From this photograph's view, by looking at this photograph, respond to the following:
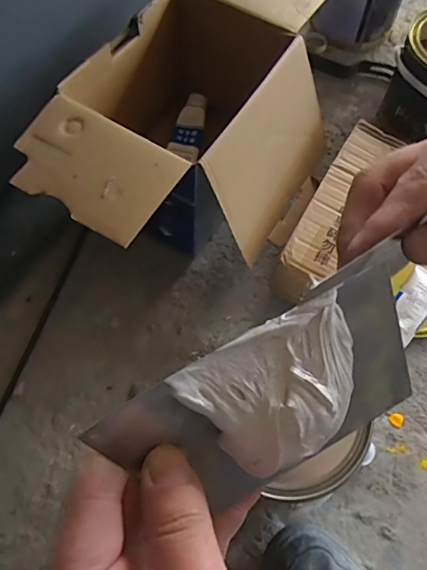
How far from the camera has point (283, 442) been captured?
180 mm

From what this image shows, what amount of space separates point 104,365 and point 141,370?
0.047 meters

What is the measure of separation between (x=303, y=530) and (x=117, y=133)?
17.97 inches

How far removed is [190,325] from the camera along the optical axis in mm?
662

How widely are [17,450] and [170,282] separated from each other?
0.893 ft

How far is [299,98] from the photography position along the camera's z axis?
0.626 meters

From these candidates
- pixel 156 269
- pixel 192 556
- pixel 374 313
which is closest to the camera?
pixel 192 556

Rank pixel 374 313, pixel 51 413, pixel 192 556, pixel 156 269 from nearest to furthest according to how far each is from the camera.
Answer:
pixel 192 556, pixel 374 313, pixel 51 413, pixel 156 269

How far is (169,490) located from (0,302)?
0.550 meters

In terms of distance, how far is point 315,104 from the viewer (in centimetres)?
65.4

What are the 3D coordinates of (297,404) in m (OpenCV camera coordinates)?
(0.031, 0.043, 0.178)

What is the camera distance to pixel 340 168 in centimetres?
64.1

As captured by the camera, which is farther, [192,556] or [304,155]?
[304,155]

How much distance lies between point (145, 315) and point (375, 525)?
0.372 m

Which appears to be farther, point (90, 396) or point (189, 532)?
point (90, 396)

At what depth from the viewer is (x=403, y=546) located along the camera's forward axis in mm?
546

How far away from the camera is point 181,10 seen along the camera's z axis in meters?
0.675

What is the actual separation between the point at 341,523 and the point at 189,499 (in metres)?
0.452

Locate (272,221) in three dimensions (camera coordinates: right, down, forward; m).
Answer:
(0.080, -0.086, 0.654)

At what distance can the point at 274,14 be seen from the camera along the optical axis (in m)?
0.617

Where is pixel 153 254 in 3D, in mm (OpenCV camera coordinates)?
(-83, -43, 678)

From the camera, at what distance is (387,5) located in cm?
80.7
